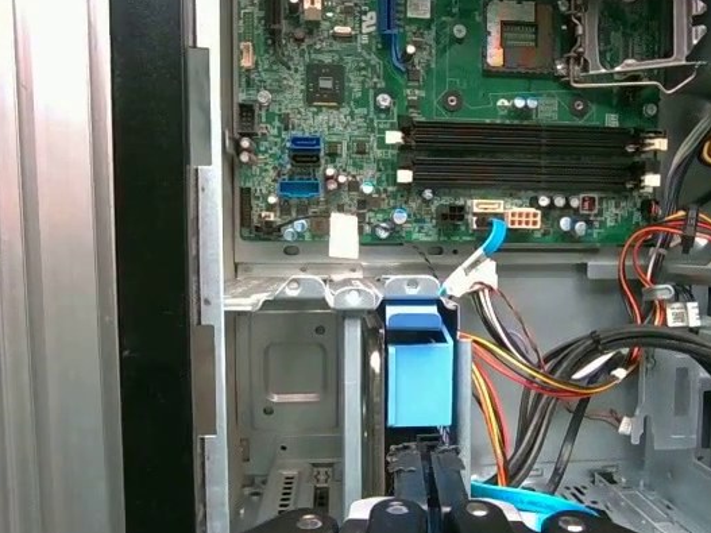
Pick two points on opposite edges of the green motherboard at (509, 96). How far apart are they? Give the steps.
Physical span ≈ 24.4 cm
Edge pixels: (239, 96), (657, 96)
Span in the image = 657 - 239 = 418 px
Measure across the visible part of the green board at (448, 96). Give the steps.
Physical span ≈ 24.3 cm
Edge pixels: (239, 96), (656, 96)
Span in the image = 656 - 239 = 417 px
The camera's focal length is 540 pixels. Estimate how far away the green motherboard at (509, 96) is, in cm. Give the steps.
Depth = focal length * physical span / span in the image = 540 * 24.4 / 418 = 31.5 cm
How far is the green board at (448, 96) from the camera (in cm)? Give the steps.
Depth = focal length * physical span / span in the image = 540 * 24.3 / 417 = 31.5 cm
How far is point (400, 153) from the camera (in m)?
0.288
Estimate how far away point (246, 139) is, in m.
0.286
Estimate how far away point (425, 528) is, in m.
0.110
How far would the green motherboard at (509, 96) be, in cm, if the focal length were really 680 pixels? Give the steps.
Depth = focal length * physical span / span in the image = 680 * 24.4 / 418 = 39.7 cm
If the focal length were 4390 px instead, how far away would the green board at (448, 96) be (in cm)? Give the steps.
Depth = focal length * physical span / span in the image = 4390 * 24.3 / 417 = 255.8 cm
